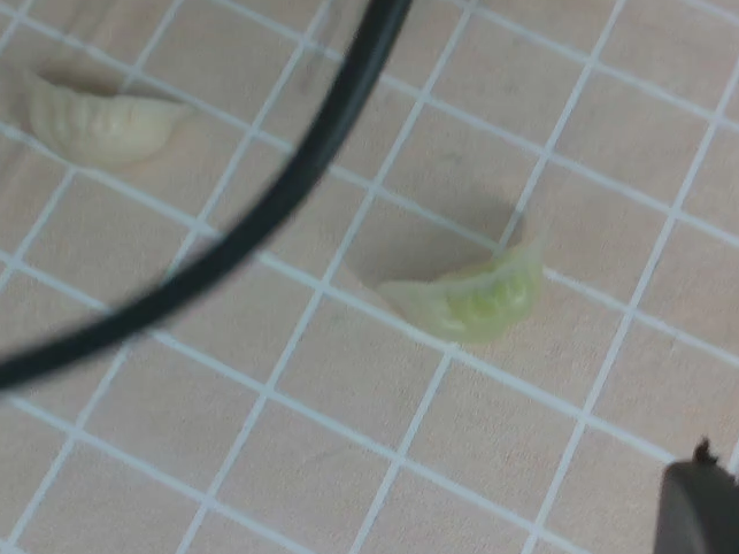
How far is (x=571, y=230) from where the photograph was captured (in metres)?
0.373

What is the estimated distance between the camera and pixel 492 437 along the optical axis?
347mm

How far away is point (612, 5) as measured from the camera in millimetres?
402

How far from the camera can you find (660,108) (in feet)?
1.280

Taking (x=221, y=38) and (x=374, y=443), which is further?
(x=221, y=38)

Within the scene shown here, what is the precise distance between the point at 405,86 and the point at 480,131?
0.033 m

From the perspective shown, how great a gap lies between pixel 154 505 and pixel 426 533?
0.290ft

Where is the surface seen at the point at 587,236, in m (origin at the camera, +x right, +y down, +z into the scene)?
(0.077, -0.014, 0.372)

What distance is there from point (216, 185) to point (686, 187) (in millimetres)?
168

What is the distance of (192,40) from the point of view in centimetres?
38.6

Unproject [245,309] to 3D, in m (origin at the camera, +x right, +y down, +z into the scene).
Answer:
(-0.043, 0.011, 0.355)

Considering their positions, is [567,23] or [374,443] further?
[567,23]

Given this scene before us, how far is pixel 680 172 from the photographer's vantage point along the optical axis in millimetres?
382

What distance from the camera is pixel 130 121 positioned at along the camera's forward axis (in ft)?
1.226

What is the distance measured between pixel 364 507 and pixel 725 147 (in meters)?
0.185

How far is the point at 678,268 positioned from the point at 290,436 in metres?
0.148

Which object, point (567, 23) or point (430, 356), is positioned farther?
point (567, 23)

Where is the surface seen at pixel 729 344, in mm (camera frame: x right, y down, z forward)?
(122, 23, 363)

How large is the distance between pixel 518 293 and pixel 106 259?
0.464 ft

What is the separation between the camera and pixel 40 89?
1.232ft

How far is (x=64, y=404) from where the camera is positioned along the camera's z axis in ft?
1.122
